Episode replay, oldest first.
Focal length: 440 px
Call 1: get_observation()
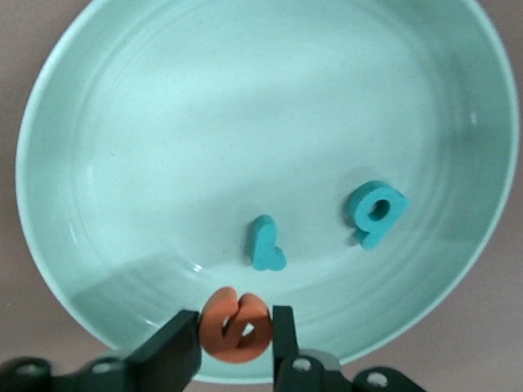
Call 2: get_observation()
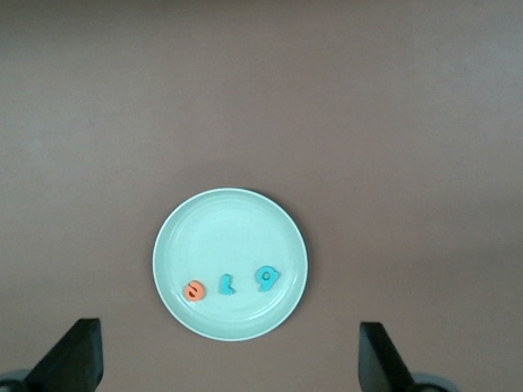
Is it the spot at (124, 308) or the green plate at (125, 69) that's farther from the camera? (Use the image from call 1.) Between the spot at (124, 308) and the green plate at (125, 69), the more distant from the lens is the spot at (124, 308).
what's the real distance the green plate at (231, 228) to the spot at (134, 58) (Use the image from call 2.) The green plate at (231, 228) and the spot at (134, 58) sit about 25.9 centimeters from each other.
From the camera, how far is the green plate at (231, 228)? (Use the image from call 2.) The green plate at (231, 228) sits 58.1 centimeters from the camera.
